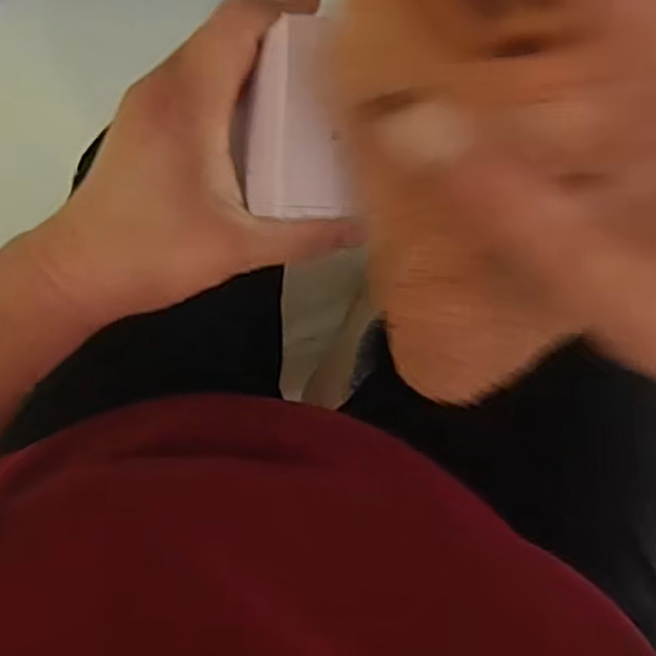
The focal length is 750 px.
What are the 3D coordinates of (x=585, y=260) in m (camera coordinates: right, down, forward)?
(0.059, -0.018, 0.183)

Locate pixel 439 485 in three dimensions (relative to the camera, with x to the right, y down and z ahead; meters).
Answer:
(0.047, 0.065, 0.366)

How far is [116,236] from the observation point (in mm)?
249

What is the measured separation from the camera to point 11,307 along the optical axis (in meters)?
0.25

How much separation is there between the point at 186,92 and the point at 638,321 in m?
0.15

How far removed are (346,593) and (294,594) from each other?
18 millimetres

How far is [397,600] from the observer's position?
26.8 cm

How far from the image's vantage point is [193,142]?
0.24 meters

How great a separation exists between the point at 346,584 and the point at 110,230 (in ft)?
0.46

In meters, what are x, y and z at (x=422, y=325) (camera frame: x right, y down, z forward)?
(0.025, -0.003, 0.219)

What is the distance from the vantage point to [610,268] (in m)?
0.18

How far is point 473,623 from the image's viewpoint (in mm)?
269

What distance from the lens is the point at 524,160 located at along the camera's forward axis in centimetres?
16.7

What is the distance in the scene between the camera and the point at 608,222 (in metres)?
0.18

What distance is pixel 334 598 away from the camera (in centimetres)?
26.1
